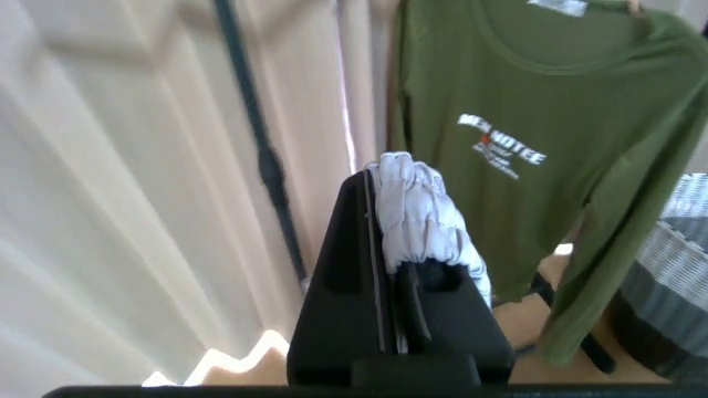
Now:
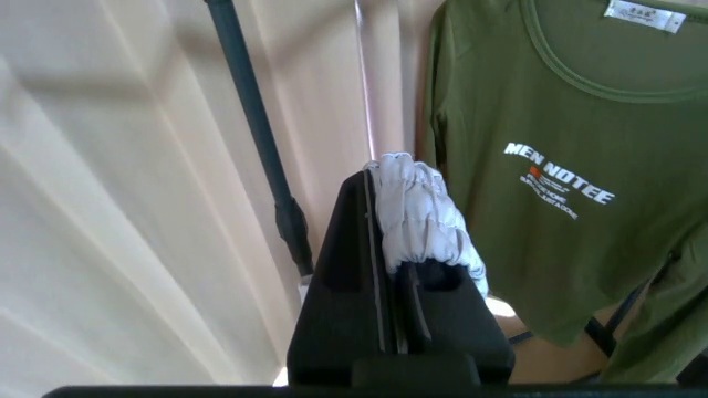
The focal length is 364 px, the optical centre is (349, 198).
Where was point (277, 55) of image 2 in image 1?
[264, 31]
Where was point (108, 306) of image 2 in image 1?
[107, 260]
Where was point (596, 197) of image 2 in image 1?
[532, 158]
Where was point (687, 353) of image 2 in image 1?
[603, 292]
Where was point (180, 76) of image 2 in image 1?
[179, 46]
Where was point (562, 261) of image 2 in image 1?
[509, 219]
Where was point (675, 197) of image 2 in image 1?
[587, 154]
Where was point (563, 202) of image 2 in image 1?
[507, 165]
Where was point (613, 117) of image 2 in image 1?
[540, 88]
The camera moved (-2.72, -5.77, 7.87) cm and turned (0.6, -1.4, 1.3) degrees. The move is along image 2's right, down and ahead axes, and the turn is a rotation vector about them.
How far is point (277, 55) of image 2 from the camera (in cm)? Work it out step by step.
In image 1: (264, 31)
Lens distortion: small
Corrected for the turn = (264, 31) rotated by (-0.6, 1.4, -1.3) degrees = (270, 38)
Shift in y = 38 - 55 = -17 px
Pixels from centre = 38 - 198 = -160 px
Depth = (focal length * move down - pixels from centre * move ahead) / shift = (364 * (-5.77) - (-160) * 7.87) / (-17) = (-2100.28 - (-1259.2)) / (-17) = -841.08 / (-17) = 49.5 cm
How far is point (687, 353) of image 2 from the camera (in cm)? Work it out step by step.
In image 1: (603, 292)
Lens distortion: small
Corrected for the turn = (603, 292) rotated by (-0.6, 1.4, -1.3) degrees = (619, 292)
Shift in x = 619 - 687 = -68 px
Pixels from centre = 619 - 349 = 270 px
Depth = (focal length * move right - pixels from centre * move ahead) / shift = (364 * (-2.72) - 270 * 7.87) / (-68) = (-990.08 - 2124.9) / (-68) = -3114.98 / (-68) = 45.8 cm
